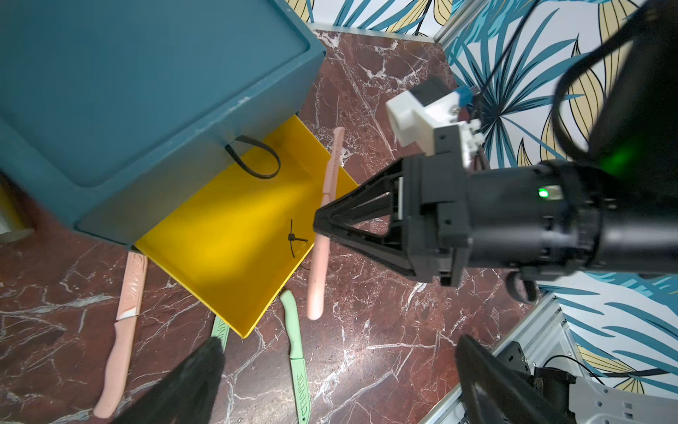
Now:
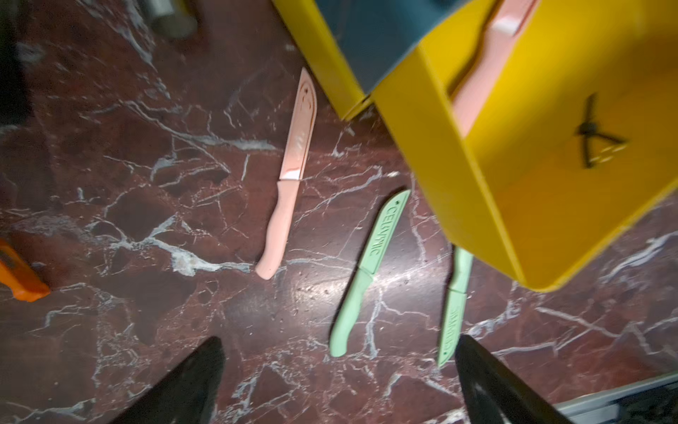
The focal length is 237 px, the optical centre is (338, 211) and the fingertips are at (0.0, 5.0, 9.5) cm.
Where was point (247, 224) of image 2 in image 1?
[85, 370]
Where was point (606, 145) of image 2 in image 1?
[302, 243]
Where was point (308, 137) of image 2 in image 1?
[142, 280]
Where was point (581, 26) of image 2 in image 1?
[280, 192]
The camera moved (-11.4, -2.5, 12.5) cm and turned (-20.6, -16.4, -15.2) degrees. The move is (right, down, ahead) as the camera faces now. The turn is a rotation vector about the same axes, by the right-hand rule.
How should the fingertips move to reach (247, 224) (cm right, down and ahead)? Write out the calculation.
Match in image 1: (85, 370)
Lens distortion: small
Corrected for the turn = (85, 370) rotated by (20.6, 16.4, 15.2) degrees = (201, 207)
Disparity in x = 201 - 247 = -46 px
Pixels from centre = 201 - 338 = -137 px
Depth = (focal length * move right - pixels from centre * move ahead) / disparity = (237 * (-11.4) - (-137) * 12.5) / (-46) = (-2701.8 - (-1712.5)) / (-46) = -989.3 / (-46) = 21.5 cm
Right of the camera = (x - centre x) * depth / focal length = (247 - 338) * 21.5 / 237 = -8.3 cm
Down from the camera = (y - centre y) * depth / focal length = (224 - 211) * 21.5 / 237 = 1.2 cm
From the fingertips = (right, down, depth) - fingertips = (-8.3, 1.2, 21.5) - (0.0, 5.0, 9.5) = (-8.3, -3.8, 12.0) cm
If I closed now, would that point be between the fingertips? no
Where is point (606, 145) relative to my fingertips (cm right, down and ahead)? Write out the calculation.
Match in image 1: (302, 243)
Lens distortion: small
Corrected for the turn = (302, 243) rotated by (20.6, 16.4, 15.2) degrees = (375, 156)
Disparity in x = 375 - 606 = -231 px
Pixels from centre = 375 - 338 = 37 px
Depth = (focal length * move right - pixels from centre * move ahead) / disparity = (237 * (-11.4) - 37 * 12.5) / (-231) = (-2701.8 - 462.5) / (-231) = -3164.3 / (-231) = 13.7 cm
Right of the camera: about 15.5 cm
Down from the camera: about -3.6 cm
From the fingertips = (right, down, depth) - fingertips = (15.5, -3.6, 13.7) - (0.0, 5.0, 9.5) = (15.5, -8.6, 4.2) cm
If I closed now, would that point be between the fingertips? no
